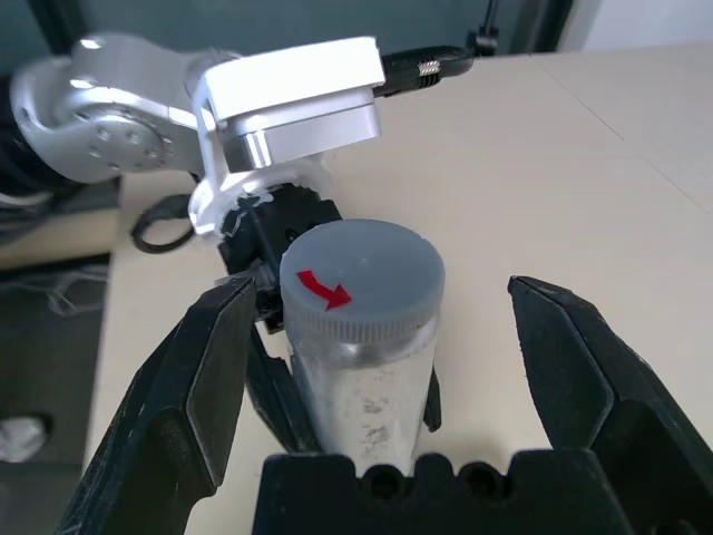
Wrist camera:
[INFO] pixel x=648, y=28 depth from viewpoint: 123.3 cm
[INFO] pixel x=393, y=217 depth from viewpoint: 43.8 cm
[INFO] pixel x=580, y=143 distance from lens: 54.9 cm
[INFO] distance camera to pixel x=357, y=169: 49.8 cm
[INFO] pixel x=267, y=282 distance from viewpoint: 17.9 cm
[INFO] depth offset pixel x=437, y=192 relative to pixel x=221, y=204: 27.2 cm
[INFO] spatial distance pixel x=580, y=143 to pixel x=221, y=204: 51.2 cm
